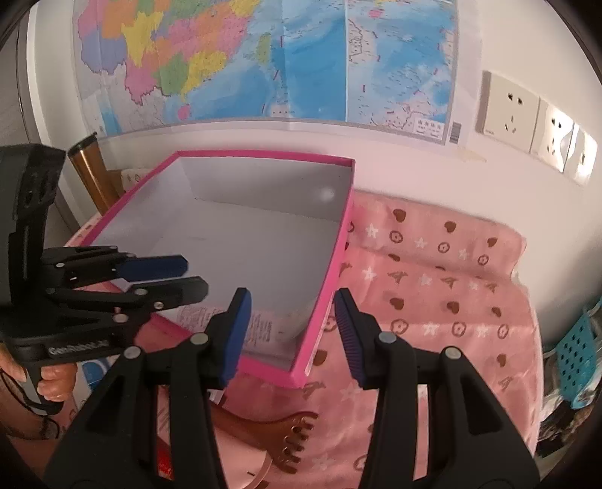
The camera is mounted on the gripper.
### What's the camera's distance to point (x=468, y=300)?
22.6 centimeters.

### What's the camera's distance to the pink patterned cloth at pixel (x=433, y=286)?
25.3 centimeters.

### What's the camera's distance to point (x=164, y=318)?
13.8 centimeters.

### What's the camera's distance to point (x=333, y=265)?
17.1 centimeters.

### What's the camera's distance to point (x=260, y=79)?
25.8 centimeters.

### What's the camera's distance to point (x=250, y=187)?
34.6 centimeters.

